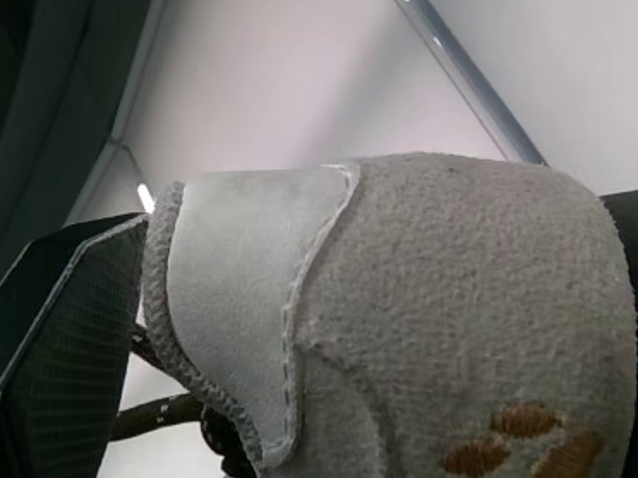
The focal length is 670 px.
pixel <374, 266> distance from lens: 0.069m
pixel <451, 197> to pixel <379, 273> straight line: 0.013m
range pixel <374, 266> to pixel <228, 206>: 0.027m
pixel <475, 314>–pixel <506, 439> distance: 0.012m
pixel <379, 273> z distance from camera: 0.068m
pixel <337, 324> depth: 0.067m
closest to lens, pixel <475, 314> or pixel <228, 206>: pixel <475, 314>
